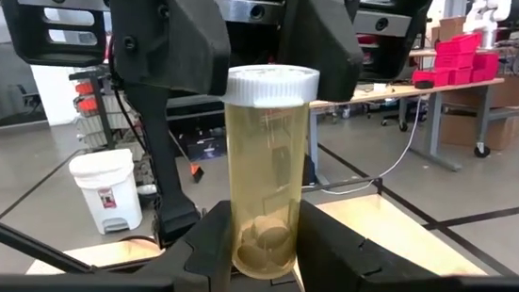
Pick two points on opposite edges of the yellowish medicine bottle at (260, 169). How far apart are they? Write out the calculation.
Physical size ≈ 2.2 cm
Edges: (228, 166), (303, 175)
Apparent size = √((303 - 228)² + (175 - 166)²) = 76 px
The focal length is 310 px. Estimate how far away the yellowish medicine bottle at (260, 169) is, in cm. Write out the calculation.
Depth = focal length × physical size / apparent size = 310 × 2.2 / 76 = 9.0 cm
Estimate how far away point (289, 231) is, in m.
0.093
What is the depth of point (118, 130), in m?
2.552
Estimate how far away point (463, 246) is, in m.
1.787
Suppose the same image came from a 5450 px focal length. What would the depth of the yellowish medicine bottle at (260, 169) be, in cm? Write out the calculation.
Depth = focal length × physical size / apparent size = 5450 × 2.2 / 76 = 157.8 cm
